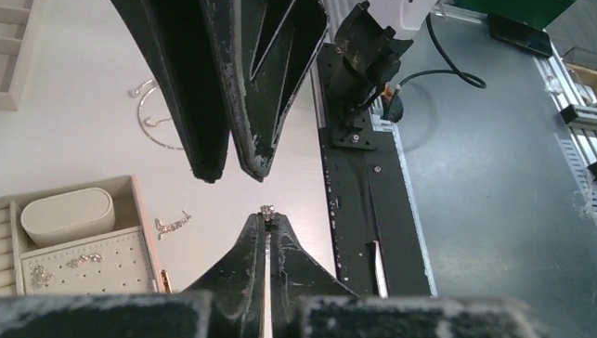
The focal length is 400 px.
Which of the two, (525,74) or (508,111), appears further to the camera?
(525,74)

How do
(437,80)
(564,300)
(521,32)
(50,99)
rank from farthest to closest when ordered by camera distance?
1. (521,32)
2. (437,80)
3. (564,300)
4. (50,99)

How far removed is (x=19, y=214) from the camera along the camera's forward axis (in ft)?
1.058

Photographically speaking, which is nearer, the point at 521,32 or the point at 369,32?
the point at 369,32

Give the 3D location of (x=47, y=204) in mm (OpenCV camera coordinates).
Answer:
(-212, 30, 322)

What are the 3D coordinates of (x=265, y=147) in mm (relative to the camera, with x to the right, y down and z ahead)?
(-13, -8, 153)

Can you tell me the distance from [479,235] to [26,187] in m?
0.572

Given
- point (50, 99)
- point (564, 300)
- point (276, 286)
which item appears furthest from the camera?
point (564, 300)

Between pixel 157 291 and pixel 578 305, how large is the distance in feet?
1.858

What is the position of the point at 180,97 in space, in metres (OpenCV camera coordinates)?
(-0.046, -0.028, 0.154)

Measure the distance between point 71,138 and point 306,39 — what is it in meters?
0.381

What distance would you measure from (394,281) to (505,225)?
22.3cm

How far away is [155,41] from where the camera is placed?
0.150 m

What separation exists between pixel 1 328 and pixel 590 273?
74.3 cm

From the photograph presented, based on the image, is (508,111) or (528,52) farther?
(528,52)

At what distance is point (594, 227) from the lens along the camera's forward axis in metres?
0.657

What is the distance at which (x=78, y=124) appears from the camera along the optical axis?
0.457m

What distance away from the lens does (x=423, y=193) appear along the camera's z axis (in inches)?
22.68

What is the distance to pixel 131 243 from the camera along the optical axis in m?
0.340

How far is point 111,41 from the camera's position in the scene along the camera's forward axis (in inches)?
20.98

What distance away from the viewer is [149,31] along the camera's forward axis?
0.150 meters

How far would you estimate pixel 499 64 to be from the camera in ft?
2.649

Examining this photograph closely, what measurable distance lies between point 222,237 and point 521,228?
17.38 inches
